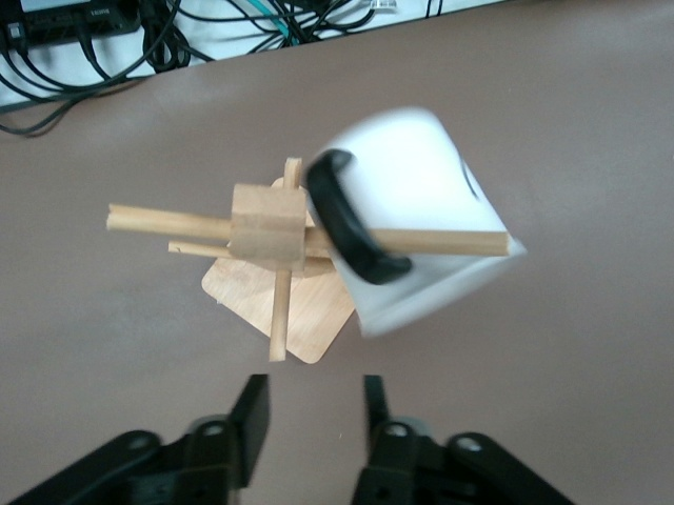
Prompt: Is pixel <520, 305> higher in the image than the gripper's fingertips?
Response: yes

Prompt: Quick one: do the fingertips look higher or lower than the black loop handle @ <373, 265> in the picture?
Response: lower

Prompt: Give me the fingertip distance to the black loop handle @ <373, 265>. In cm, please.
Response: 6 cm

